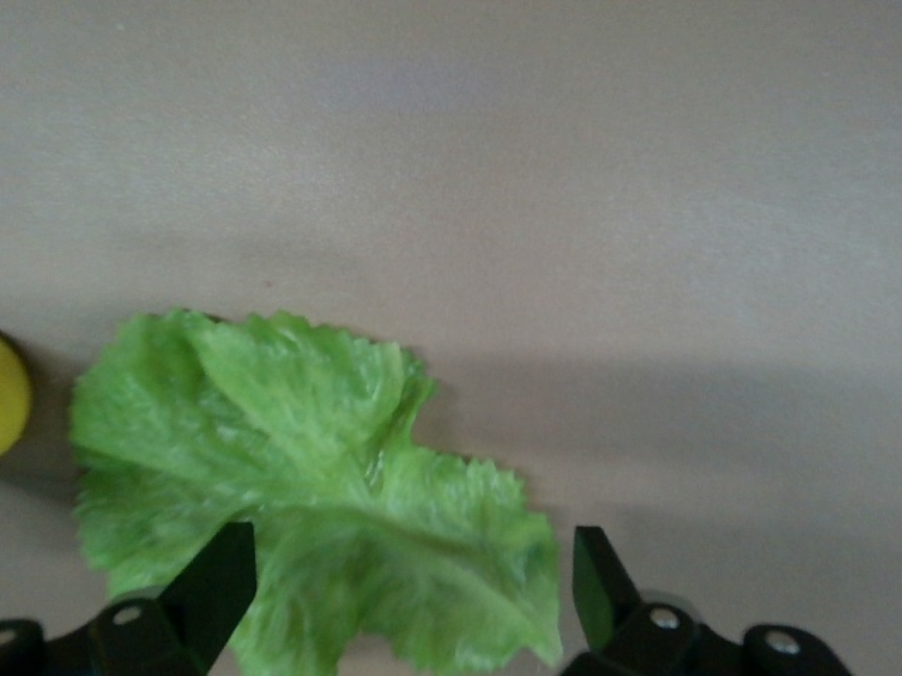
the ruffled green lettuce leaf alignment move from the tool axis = 3.2 cm left, 1.6 cm up.
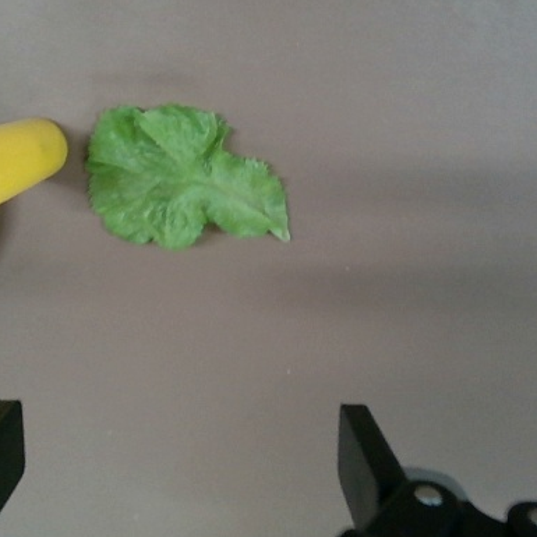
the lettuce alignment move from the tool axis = 1.6 cm left, 6.1 cm up.
